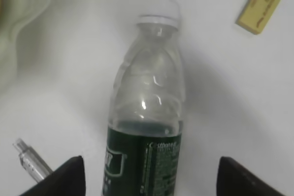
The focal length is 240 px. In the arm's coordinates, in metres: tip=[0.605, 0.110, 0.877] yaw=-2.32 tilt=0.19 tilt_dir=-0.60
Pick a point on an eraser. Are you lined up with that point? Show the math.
Eraser: at (258, 14)
Going straight down, the gripper lands at: (150, 143)
Error right in the image ≈ 0.086 m
Error up in the image ≈ 0.094 m
Image right, in the arm's axes = (cos(yaw), sin(yaw)) = (cos(-2.32), sin(-2.32)) = (-0.681, -0.732)
Image up, in the arm's axes = (-sin(yaw), cos(yaw)) = (0.732, -0.681)
Move = error right · image right + error up · image up = 0.086 · (-0.681, -0.732) + 0.094 · (0.732, -0.681) = (0.010, -0.127) m
Target = tip + move = (0.605, 0.110) + (0.010, -0.127) = (0.615, -0.017) m
Distance to move = √(0.010² + (-0.127)²) = 0.127 m
Lined up (within 0.02 m)? 0.127 ≥ 0.02, so no
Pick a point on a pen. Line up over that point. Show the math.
Pen: at (34, 165)
Going straight down, the gripper lands at: (150, 143)
Error right in the image ≈ -0.105 m
Error up in the image ≈ -0.036 m
Image right, in the arm's axes = (cos(yaw), sin(yaw)) = (cos(-2.32), sin(-2.32)) = (-0.681, -0.732)
Image up, in the arm's axes = (-sin(yaw), cos(yaw)) = (0.732, -0.681)
Move = error right · image right + error up · image up = -0.105 · (-0.681, -0.732) + (-0.036) · (0.732, -0.681) = (0.045, 0.101) m
Target = tip + move = (0.605, 0.110) + (0.045, 0.101) = (0.650, 0.211) m
Distance to move = √(0.045² + 0.101²) = 0.111 m
Already lined up (within 0.02 m)? 0.111 ≥ 0.02, so no
